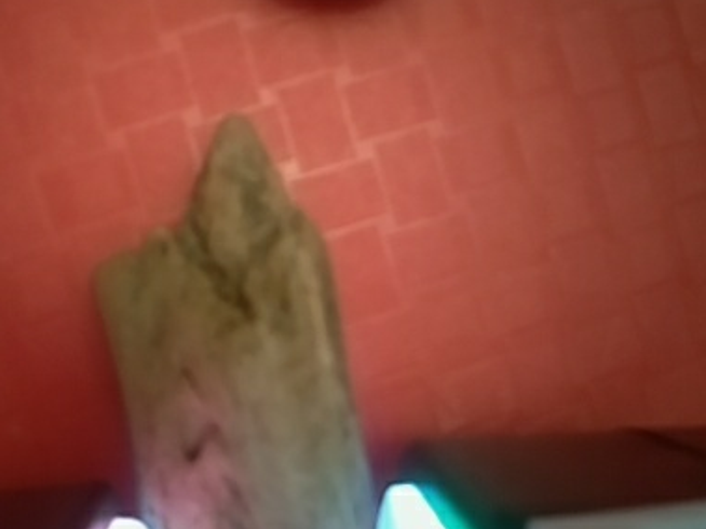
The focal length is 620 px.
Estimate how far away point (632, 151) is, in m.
0.07
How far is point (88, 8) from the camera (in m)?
0.06
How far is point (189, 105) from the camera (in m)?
0.06
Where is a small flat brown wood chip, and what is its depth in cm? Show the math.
Pixel: (241, 490)
Opposite edges: (135, 458), (358, 422)
Apparent size = √((358 − 135)² + (458 − 422)²) = 226 px
Physical size ≈ 2.0 cm
Depth = focal length × physical size ÷ apparent size = 620 × 2.0 ÷ 226 = 5.5 cm
